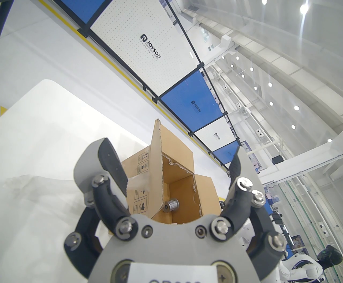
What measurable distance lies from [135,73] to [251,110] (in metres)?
6.591

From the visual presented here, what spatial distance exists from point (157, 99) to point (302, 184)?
6658mm

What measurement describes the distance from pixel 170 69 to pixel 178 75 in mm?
171

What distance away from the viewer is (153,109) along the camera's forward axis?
2463 mm

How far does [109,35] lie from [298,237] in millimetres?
8517

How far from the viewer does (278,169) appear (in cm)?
474.0

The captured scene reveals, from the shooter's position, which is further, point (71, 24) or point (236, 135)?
point (236, 135)

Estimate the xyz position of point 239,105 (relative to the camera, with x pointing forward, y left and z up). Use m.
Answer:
(6.644, -3.403, 1.868)

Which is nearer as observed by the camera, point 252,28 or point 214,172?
point 214,172

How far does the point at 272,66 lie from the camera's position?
5.227 m

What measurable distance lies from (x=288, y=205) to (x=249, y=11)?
838.4cm

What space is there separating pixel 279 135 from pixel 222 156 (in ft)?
11.857

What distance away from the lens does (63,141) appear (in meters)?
0.358

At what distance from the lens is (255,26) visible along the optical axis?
16.690ft

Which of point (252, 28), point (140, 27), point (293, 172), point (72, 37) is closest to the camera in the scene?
point (72, 37)

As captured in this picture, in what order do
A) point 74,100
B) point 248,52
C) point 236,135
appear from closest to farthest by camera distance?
point 74,100
point 236,135
point 248,52

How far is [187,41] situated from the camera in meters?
1.921

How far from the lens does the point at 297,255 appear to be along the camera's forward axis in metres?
1.280

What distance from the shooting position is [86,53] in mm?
1570

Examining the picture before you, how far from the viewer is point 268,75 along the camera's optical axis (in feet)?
18.379

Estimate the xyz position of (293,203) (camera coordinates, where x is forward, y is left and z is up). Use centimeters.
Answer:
(507.2, -502.3, -264.3)

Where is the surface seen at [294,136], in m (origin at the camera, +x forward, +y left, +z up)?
(5.472, -5.368, 0.225)

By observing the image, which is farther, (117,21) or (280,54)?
(280,54)
